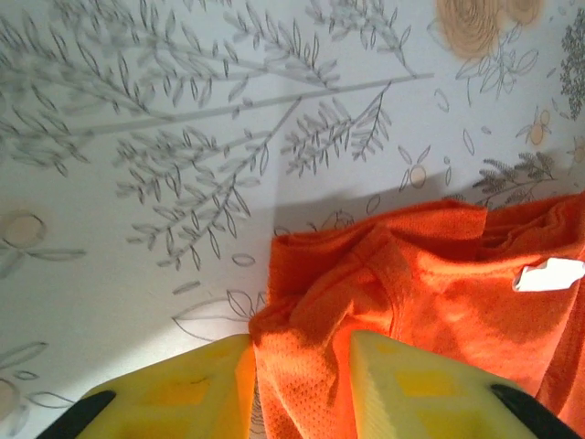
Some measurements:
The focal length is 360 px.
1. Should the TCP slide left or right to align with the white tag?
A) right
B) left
A
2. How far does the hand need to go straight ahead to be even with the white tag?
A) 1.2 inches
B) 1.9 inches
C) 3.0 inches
B
